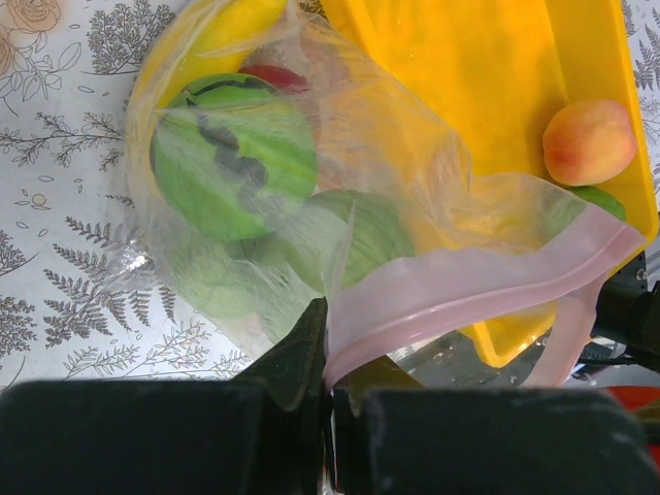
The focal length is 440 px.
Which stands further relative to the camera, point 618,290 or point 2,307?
point 618,290

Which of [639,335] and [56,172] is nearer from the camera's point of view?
[56,172]

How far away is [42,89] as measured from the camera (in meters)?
0.276

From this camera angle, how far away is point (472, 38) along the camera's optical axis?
39.2cm

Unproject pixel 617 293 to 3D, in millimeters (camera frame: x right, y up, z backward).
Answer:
(299, -48, -454)

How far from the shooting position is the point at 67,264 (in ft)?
0.974

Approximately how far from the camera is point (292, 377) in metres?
0.082

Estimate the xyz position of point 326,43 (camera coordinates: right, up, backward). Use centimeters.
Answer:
(-0.2, 14.1, -30.6)

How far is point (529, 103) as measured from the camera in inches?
16.93

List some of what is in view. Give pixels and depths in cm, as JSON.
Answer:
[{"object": "yellow banana", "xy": [227, 25], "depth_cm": 24.6}]

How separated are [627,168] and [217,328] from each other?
41.7cm

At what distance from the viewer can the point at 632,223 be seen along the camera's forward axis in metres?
0.457

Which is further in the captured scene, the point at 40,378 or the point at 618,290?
the point at 618,290

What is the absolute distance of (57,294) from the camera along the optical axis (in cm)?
29.7

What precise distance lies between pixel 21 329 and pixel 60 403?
1.053 ft

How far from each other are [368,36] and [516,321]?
0.289 meters

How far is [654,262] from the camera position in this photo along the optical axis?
0.559 metres

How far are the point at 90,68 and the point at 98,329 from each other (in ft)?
0.573
